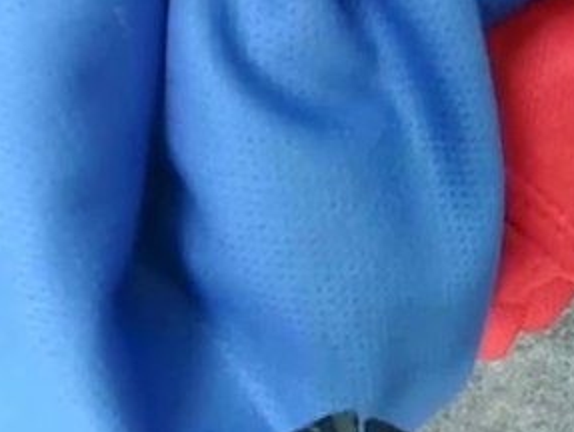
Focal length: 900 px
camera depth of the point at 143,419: 12.3cm
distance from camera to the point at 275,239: 12.3cm
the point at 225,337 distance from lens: 13.3cm
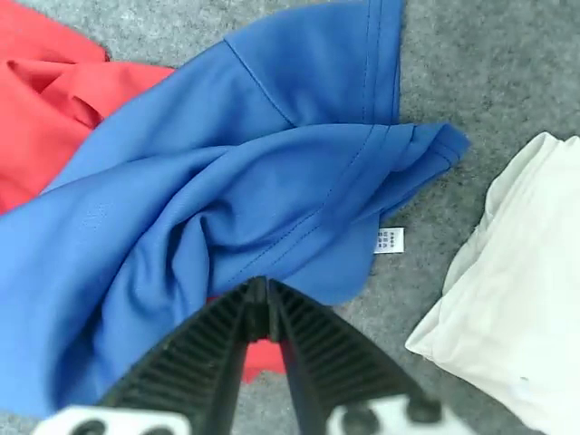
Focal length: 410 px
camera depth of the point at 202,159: 17.8cm
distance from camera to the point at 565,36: 22.5cm
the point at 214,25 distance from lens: 21.8cm
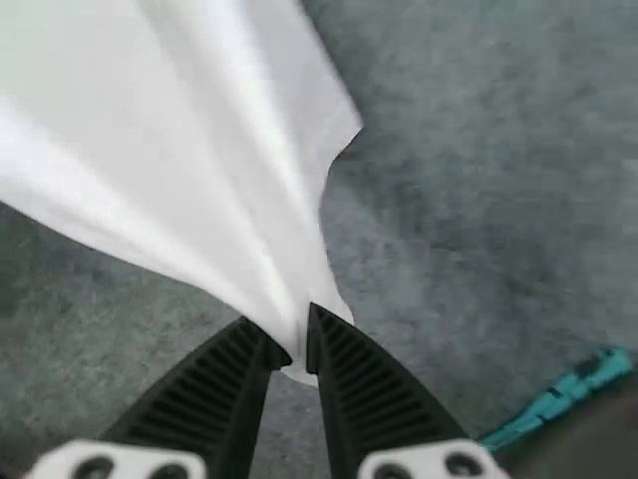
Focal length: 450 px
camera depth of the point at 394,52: 24.6cm
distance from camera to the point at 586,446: 28.3cm
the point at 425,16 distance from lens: 24.3cm
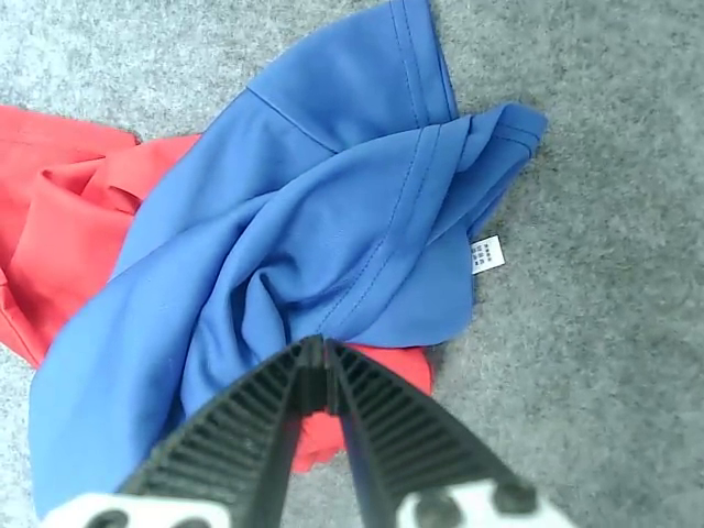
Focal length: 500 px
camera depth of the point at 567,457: 25.9cm
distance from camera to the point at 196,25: 24.5cm
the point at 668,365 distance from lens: 25.1cm
